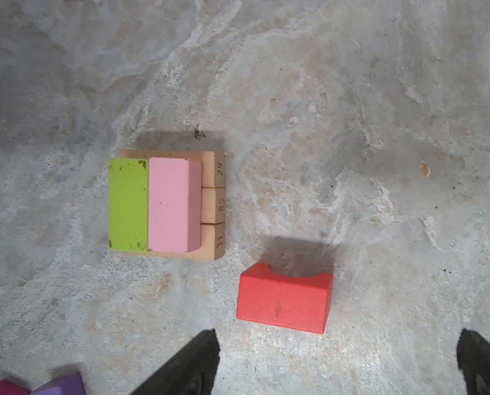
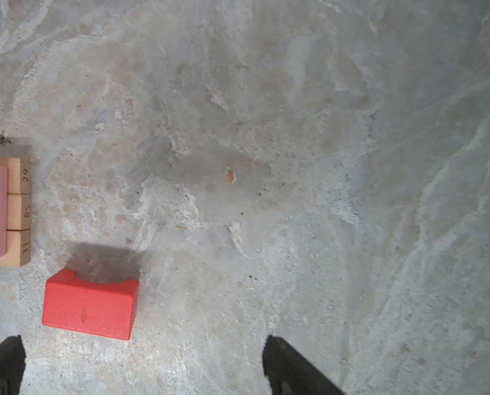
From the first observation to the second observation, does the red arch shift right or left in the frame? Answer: left
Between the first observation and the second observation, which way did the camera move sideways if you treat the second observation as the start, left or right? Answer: left
